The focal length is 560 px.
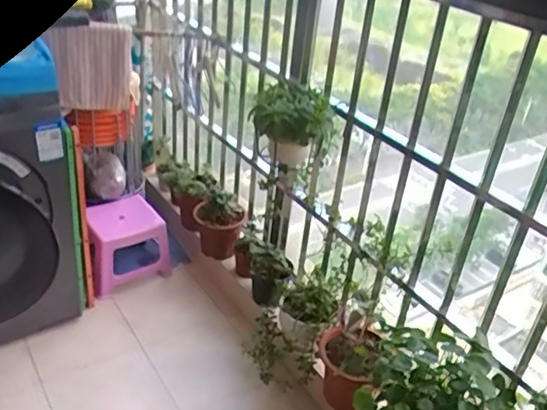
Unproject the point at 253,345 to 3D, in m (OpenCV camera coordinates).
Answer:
(-0.059, 0.420, 1.662)

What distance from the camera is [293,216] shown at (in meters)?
1.75

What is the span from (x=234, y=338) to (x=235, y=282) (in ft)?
0.74

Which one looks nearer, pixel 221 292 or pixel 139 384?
pixel 139 384

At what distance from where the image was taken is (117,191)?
1954 millimetres

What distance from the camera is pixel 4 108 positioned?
136.8cm

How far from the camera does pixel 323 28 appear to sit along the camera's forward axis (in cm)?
144.1

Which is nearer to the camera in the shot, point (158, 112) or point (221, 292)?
point (221, 292)

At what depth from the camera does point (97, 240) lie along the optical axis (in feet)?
5.76

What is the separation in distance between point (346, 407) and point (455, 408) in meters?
0.36

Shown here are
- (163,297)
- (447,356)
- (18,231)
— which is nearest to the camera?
(447,356)

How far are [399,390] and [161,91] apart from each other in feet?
5.22

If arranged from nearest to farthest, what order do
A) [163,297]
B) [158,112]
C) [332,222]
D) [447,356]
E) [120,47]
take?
1. [447,356]
2. [332,222]
3. [120,47]
4. [163,297]
5. [158,112]

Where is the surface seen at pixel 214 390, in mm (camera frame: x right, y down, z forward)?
(-171, 532, 1602)

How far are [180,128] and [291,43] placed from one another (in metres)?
0.85

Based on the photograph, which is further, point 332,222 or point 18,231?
point 332,222

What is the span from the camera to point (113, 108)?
6.050 ft

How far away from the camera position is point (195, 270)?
201.8 centimetres

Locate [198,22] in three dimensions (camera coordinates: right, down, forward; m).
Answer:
(-0.259, -0.632, 1.930)

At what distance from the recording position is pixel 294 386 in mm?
1560

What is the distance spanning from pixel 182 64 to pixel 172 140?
0.40m

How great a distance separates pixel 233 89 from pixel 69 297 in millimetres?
837

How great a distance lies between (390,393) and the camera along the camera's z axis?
3.992 ft
